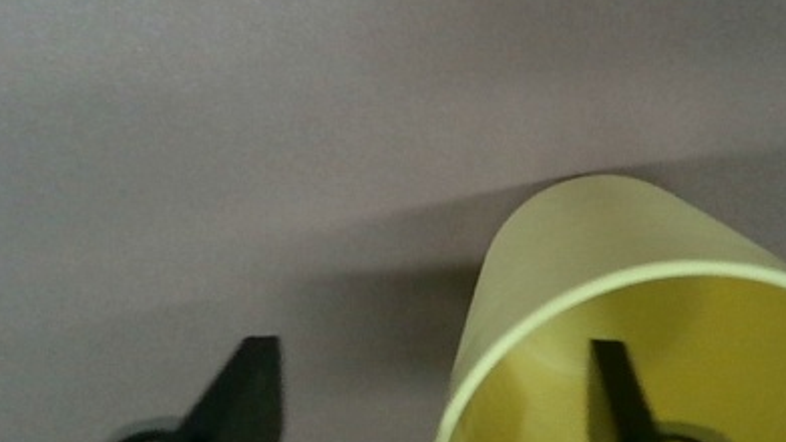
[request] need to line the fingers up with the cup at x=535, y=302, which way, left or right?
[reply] My answer: right.
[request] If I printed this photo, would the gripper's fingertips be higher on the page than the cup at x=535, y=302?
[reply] No.
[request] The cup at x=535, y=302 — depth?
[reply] Estimated at 10.8 cm.
